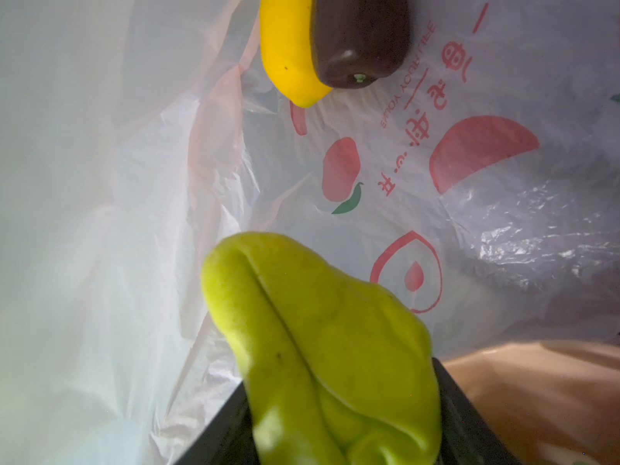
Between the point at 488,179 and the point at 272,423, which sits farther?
the point at 488,179

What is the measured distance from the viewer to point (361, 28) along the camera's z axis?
140mm

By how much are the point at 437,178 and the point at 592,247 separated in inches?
3.29

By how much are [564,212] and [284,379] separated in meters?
0.139

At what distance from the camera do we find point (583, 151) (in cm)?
9.6

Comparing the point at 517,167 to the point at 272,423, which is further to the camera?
the point at 517,167

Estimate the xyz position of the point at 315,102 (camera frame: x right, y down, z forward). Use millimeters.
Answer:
(6, -101, 214)

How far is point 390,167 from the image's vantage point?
191 mm

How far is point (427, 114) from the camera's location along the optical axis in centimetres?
15.3

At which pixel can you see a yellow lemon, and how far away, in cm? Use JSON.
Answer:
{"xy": [284, 49], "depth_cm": 18.2}

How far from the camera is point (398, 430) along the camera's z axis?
0.068 meters

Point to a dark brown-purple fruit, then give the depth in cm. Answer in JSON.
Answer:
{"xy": [360, 40], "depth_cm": 14.2}

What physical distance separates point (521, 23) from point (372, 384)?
0.490 ft

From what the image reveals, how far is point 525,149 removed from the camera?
0.114m

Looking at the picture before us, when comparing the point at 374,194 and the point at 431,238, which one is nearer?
the point at 431,238

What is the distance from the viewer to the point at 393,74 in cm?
16.4

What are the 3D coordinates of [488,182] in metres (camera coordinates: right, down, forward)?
(0.101, -0.026, 0.135)

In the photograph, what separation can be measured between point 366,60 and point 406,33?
29mm

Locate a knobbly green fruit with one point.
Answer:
(324, 342)

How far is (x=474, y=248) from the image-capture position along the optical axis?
0.493 feet
